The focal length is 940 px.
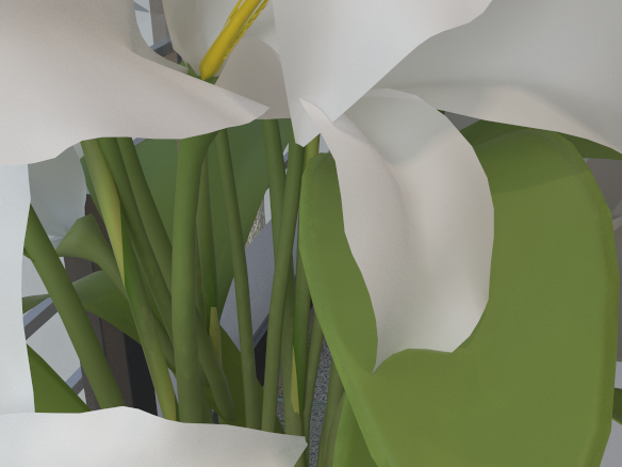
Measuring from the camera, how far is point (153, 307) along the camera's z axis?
0.45 metres

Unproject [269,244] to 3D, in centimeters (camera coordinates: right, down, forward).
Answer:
(-15, 4, 355)

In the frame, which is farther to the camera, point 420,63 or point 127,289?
point 127,289

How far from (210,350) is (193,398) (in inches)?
3.8

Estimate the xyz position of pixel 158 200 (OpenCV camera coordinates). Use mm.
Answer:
(-74, -16, 463)

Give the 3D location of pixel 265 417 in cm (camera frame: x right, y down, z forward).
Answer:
(-2, 7, 37)

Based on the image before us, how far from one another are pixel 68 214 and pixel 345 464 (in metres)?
0.23

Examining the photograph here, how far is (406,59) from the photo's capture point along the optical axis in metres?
0.21

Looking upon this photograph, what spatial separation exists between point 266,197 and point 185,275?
2.14m

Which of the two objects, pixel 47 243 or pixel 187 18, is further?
pixel 47 243

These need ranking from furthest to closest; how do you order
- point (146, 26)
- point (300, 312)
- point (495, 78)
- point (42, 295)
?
point (146, 26)
point (42, 295)
point (300, 312)
point (495, 78)

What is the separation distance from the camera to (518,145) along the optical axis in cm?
21

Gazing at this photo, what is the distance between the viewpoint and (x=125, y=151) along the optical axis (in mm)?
349

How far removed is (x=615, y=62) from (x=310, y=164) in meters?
0.07

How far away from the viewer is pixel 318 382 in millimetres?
1822

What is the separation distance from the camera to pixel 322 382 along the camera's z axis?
1822mm

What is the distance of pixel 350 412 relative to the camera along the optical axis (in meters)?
0.22

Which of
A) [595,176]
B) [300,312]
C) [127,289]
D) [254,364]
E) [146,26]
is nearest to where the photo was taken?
[127,289]

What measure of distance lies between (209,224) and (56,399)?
92mm

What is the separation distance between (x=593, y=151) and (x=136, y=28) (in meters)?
0.13

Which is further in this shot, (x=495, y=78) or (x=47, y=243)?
(x=47, y=243)

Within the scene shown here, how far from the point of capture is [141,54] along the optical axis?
20 centimetres

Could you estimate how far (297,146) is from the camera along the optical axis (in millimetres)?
330
